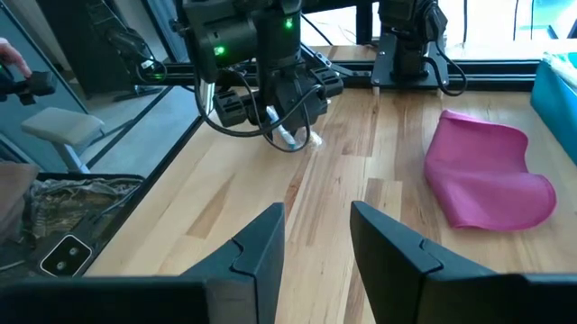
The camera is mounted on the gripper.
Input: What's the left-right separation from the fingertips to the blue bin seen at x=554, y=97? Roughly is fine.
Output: My estimate is 34 cm to the right.
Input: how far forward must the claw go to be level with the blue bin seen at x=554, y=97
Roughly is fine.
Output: 30 cm forward.
